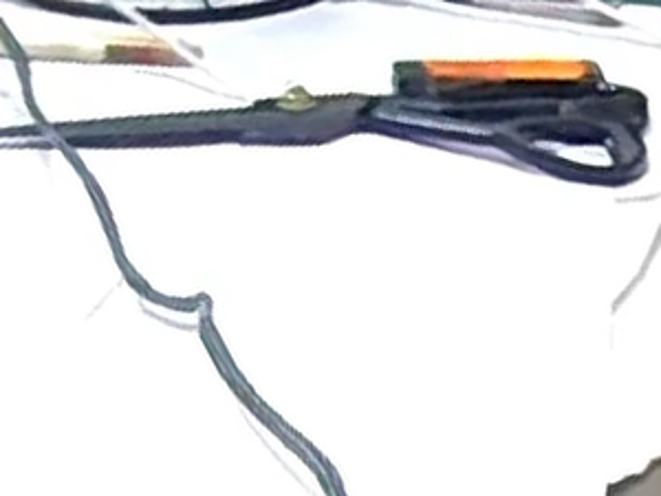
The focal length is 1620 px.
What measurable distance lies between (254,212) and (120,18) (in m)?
0.138

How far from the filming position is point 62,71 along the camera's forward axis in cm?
65.5

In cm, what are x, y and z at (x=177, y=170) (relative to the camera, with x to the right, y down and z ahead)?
(-5.6, -2.8, 59.9)

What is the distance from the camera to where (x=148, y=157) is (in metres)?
0.592

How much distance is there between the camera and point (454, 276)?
648mm

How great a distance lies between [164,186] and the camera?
0.603 meters

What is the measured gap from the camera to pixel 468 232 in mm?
634

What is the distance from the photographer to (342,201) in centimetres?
61.8

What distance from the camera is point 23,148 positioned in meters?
0.583

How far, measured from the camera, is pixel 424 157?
60.3 cm

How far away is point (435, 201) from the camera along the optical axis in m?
0.622

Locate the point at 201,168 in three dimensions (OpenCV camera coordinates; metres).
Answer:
(-0.047, -0.029, 0.600)

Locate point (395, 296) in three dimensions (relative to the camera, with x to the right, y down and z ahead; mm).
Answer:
(26, 19, 651)
